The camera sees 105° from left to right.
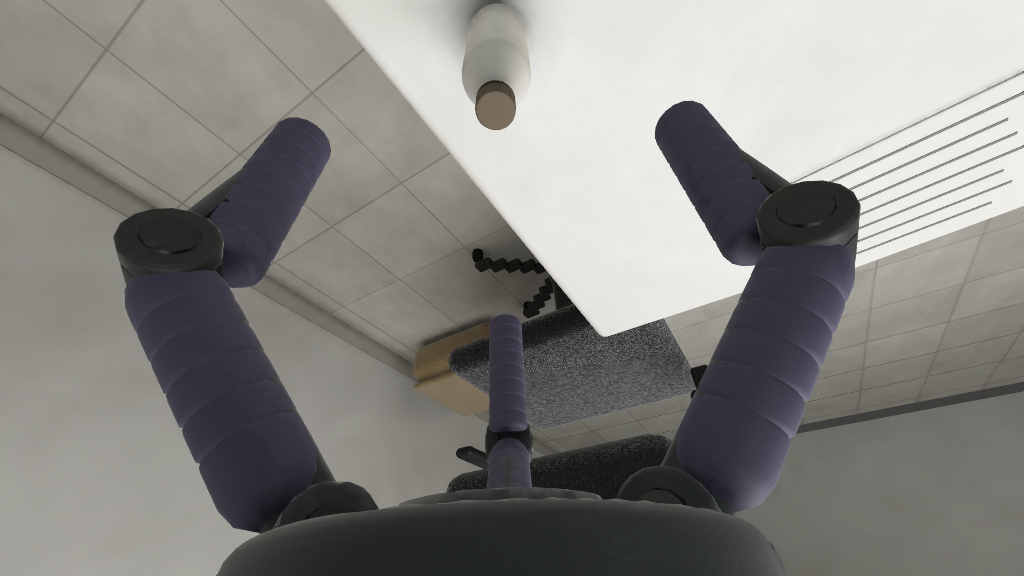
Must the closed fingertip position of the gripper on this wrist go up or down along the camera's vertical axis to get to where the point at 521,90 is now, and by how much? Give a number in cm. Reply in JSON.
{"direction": "up", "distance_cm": 11.4}

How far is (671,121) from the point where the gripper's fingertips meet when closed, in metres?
0.06

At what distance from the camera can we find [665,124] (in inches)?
3.92

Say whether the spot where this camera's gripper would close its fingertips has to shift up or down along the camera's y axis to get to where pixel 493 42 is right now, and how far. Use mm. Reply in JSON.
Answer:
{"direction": "up", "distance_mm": 141}

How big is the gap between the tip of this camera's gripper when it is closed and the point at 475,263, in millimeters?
1408

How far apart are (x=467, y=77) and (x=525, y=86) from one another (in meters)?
0.04

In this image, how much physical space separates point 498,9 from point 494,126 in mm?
125

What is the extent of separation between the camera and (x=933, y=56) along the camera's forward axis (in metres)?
0.36

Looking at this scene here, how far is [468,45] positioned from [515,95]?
0.06 meters

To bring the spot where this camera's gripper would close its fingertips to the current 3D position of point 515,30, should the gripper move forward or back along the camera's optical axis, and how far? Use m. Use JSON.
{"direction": "forward", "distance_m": 0.161}

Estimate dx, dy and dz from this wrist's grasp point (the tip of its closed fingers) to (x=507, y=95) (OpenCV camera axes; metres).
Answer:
(0.002, -0.095, 0.114)

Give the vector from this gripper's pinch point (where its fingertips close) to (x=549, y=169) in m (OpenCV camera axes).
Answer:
(0.046, -0.109, 0.311)

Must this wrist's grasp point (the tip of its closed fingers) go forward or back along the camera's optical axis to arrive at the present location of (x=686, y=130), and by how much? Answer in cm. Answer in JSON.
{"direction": "back", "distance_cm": 3.5}

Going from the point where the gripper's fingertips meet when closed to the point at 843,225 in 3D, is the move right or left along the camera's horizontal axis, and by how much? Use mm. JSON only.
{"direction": "right", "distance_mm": 55}

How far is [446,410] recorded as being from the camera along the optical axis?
2.33 m

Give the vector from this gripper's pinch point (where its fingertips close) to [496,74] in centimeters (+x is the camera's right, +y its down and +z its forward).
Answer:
(-0.6, -11.6, 12.8)

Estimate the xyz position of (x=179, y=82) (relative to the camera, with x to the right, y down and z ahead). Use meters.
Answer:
(-0.905, -0.559, 1.068)

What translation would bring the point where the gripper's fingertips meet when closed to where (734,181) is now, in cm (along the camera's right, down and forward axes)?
(4.8, 0.3, -5.0)

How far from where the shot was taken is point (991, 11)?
33.1 cm

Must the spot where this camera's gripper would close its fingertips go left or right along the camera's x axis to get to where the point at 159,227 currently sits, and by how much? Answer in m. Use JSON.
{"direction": "left", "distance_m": 0.053}
